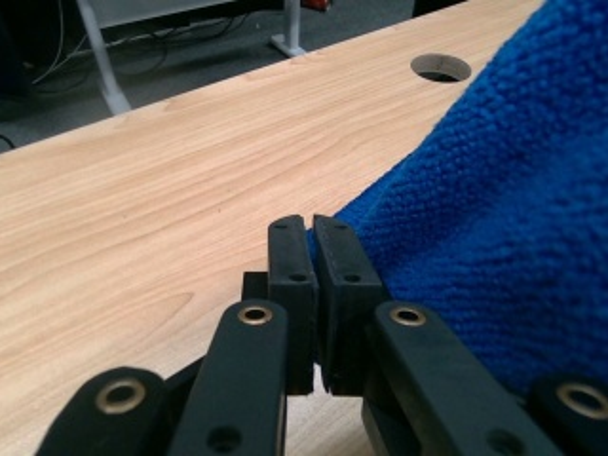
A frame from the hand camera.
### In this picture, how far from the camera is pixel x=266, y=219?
23.9 centimeters

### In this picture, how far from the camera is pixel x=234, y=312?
7.1 centimeters

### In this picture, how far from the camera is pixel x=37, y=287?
20.0 centimeters

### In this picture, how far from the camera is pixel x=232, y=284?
20.8 centimeters

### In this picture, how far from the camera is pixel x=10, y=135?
128.2 centimeters

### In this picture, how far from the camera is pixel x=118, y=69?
158.1 centimeters

